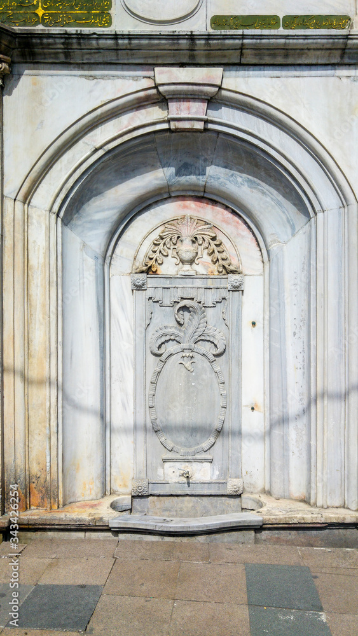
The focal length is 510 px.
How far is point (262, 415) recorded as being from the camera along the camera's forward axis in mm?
5262

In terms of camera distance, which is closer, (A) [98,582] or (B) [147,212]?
(A) [98,582]

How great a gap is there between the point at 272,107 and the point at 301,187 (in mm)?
774

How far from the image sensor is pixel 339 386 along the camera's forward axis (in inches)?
183

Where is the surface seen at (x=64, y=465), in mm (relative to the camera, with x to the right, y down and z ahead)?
(-1101, 1416, 4898)

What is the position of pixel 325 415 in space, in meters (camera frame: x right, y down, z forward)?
(1.34, 0.89, 4.66)

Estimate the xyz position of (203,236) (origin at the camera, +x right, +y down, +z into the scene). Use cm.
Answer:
(26, -85, 530)

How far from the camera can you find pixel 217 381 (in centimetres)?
527

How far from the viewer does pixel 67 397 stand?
16.3 feet

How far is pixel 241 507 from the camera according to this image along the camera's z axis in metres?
5.23

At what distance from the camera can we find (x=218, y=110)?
4.78 metres

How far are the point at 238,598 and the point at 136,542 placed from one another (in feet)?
3.78

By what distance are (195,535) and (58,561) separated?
1.19 meters

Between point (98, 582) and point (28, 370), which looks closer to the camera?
point (98, 582)

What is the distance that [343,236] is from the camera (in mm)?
4645

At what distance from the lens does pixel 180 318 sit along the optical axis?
5.26m

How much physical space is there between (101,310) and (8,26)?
268 cm

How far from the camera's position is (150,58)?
4625 millimetres

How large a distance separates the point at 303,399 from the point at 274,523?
47.4 inches

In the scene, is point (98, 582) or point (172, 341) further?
point (172, 341)

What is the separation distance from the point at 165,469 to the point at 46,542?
134cm
